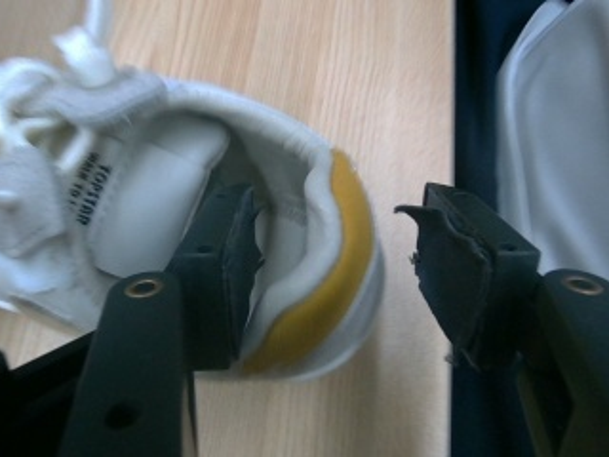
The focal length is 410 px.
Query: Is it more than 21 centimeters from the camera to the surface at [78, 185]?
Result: no
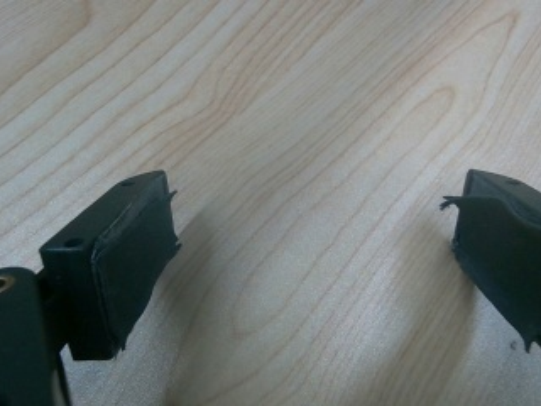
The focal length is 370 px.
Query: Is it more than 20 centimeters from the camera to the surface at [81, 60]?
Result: no
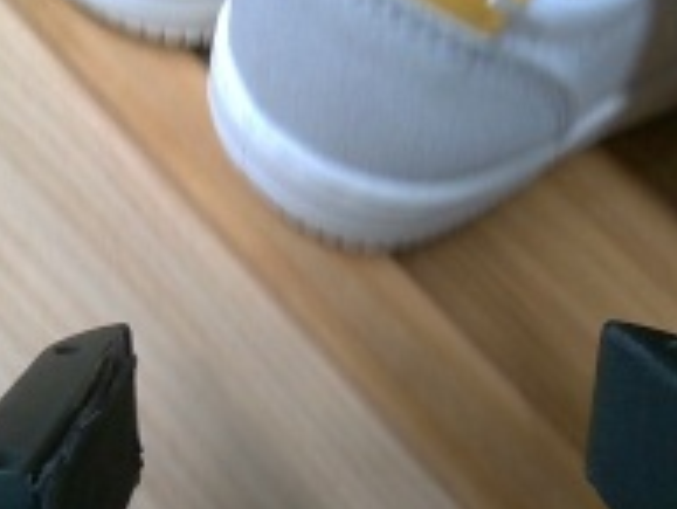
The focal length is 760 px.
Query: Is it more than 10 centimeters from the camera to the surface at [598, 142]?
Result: yes
